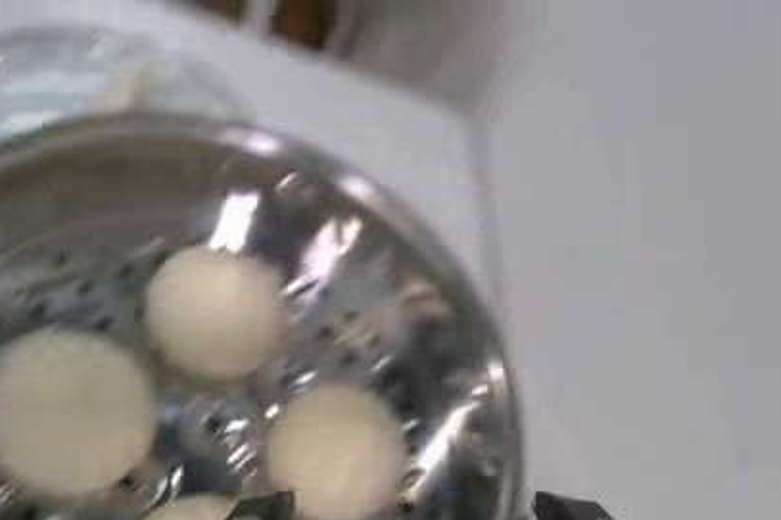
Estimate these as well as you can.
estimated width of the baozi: 2.8 in
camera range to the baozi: 12.7 in
